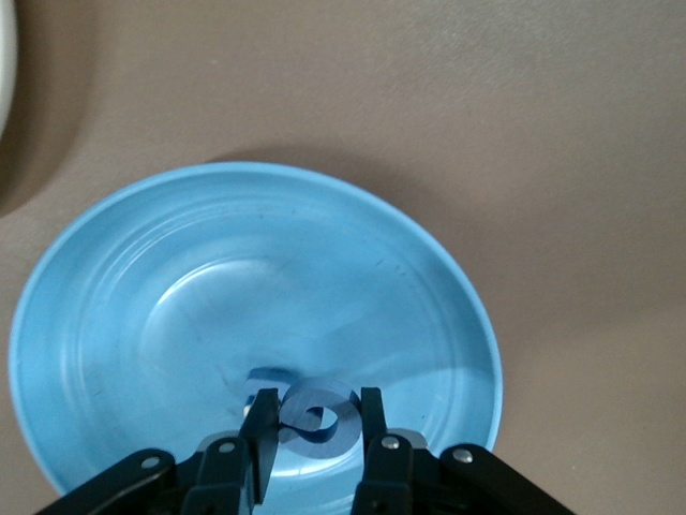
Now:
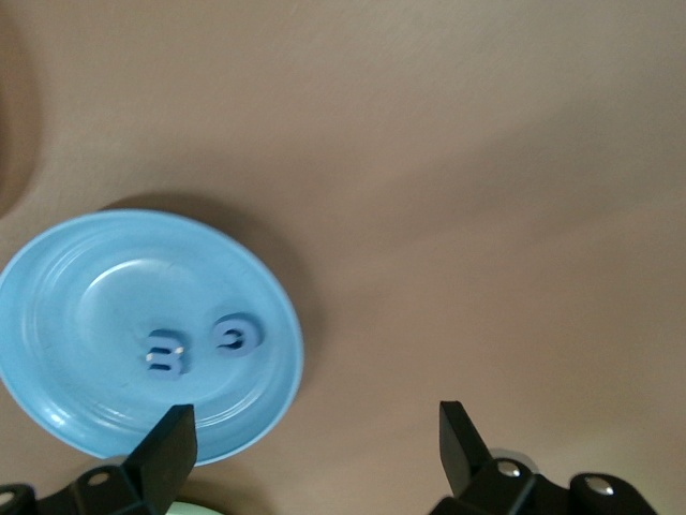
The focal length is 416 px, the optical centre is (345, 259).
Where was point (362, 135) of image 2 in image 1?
[612, 36]
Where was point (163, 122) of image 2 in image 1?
[285, 28]
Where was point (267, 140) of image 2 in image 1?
[451, 51]
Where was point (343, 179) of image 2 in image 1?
[570, 116]
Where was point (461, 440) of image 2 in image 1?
on the gripper
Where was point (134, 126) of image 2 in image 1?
[239, 36]
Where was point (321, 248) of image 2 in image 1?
[522, 234]
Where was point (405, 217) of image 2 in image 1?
[668, 178]
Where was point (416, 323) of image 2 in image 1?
[663, 357]
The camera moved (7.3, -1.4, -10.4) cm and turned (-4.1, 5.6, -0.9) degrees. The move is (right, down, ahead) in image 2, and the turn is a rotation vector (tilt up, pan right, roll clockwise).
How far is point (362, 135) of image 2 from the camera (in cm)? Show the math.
Same point in image 1: (612, 36)
Lens distortion: small
Corrected for the turn = (612, 36) rotated by (4.1, -5.6, 0.9) degrees = (571, 14)
Shift in x = 571 - 362 = 209 px
Pixels from centre = 571 - 345 = 226 px
Depth = (focal length * move right - pixels from centre * move ahead) / shift = (416 * 7.3 - 226 * (-10.4)) / 209 = (3036.8 - (-2350.4)) / 209 = 5387.2 / 209 = 25.8 cm
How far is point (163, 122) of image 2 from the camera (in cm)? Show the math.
Same point in image 1: (285, 28)
Lens distortion: small
Corrected for the turn = (285, 28) rotated by (4.1, -5.6, 0.9) degrees = (243, -19)
Shift in y = -19 - 122 = -141 px
Pixels from centre = -19 - 259 = -278 px
Depth = (focal length * move down - pixels from centre * move ahead) / shift = (416 * (-1.4) - (-278) * (-10.4)) / (-141) = (-582.4 - 2891.2) / (-141) = -3473.6 / (-141) = 24.6 cm
